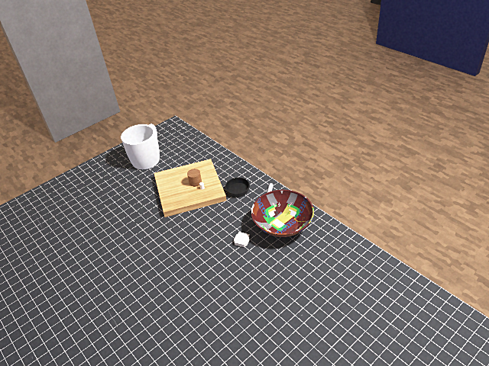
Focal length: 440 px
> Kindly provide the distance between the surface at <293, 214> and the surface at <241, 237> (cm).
12.5 cm
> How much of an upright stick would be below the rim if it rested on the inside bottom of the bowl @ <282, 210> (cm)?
4.0 cm
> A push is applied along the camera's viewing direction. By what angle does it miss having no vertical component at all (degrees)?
42 deg
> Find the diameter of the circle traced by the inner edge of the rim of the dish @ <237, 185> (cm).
5.2 cm
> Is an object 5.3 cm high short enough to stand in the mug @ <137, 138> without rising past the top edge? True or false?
true
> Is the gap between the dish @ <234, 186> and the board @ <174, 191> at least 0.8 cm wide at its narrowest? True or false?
false
